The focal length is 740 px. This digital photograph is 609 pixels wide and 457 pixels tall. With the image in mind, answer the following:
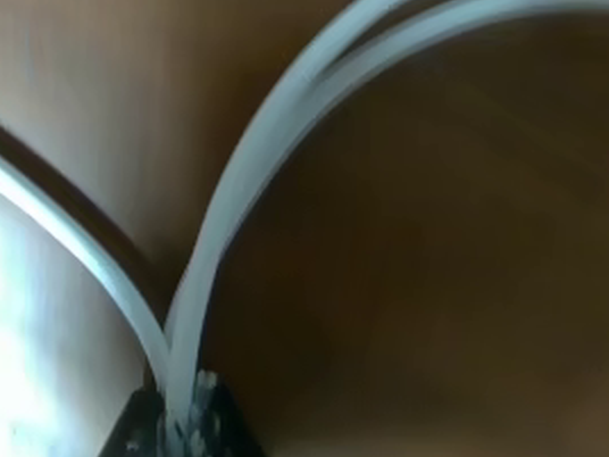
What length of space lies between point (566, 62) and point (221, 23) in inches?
1.55

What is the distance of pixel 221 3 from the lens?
8.3 cm

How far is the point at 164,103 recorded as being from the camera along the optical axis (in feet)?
0.280

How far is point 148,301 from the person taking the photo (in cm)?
9.2

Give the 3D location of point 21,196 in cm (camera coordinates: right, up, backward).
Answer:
(-3.5, 0.4, -8.6)

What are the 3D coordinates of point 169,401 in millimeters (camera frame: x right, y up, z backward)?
(-17, -22, -92)

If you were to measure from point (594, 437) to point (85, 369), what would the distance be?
0.067 meters

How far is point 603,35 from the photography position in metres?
0.089

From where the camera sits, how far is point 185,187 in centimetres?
8.9

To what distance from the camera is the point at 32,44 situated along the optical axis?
3.21 inches

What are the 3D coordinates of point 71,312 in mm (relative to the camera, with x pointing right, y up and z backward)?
(-30, -11, -92)

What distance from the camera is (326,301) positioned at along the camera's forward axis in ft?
0.312

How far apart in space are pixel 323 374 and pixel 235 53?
42 mm

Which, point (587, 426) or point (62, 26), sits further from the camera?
point (587, 426)

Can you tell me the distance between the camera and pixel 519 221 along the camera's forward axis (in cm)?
9.5

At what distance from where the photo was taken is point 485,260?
0.314 ft

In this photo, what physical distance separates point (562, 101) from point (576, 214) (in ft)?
0.046
